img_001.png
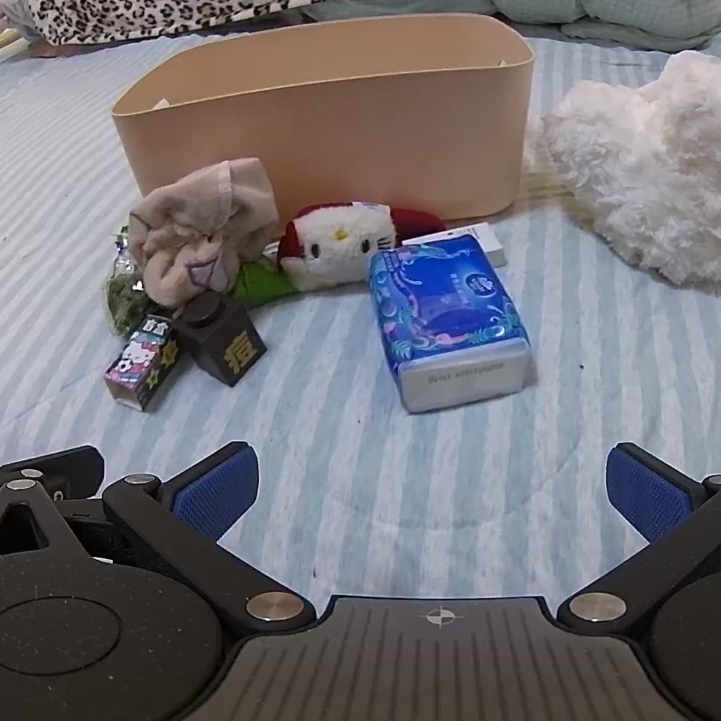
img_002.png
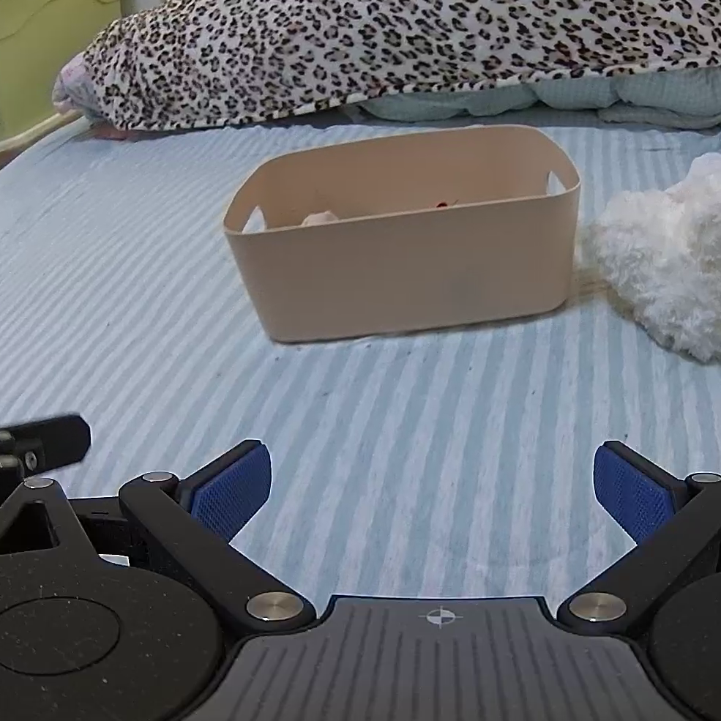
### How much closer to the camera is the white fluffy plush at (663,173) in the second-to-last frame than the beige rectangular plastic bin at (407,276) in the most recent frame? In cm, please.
10.9 cm

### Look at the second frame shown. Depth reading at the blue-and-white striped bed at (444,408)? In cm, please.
39.7 cm

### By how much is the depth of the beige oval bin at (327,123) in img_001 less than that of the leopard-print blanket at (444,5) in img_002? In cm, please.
45.6 cm

